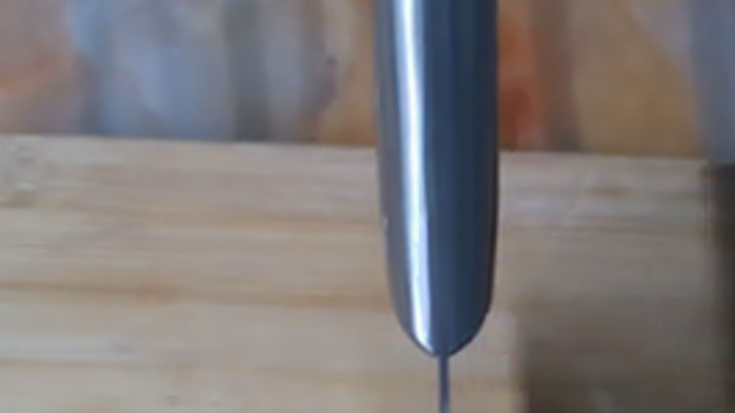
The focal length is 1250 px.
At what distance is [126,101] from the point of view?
0.329m

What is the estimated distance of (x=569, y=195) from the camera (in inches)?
11.60

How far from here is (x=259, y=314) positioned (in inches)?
11.89

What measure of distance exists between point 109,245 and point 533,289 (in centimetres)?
10.3

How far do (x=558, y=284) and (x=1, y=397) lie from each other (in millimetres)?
137

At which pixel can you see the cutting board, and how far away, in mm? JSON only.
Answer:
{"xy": [131, 389], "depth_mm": 305}

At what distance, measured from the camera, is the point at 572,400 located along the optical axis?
0.289 m

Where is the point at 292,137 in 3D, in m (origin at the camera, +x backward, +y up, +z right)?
(-0.323, 0.018, -0.019)

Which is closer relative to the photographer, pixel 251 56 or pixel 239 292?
pixel 239 292

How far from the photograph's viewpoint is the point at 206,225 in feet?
1.005

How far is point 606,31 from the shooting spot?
0.314 metres

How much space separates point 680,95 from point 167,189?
12.9 cm

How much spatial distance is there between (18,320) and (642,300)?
5.90 inches

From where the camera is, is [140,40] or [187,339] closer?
[187,339]

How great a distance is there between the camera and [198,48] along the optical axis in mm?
328

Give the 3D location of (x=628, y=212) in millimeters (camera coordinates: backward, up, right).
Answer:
(-292, -1, 62)

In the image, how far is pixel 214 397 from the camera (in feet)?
0.989

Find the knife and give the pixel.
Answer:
(439,84)
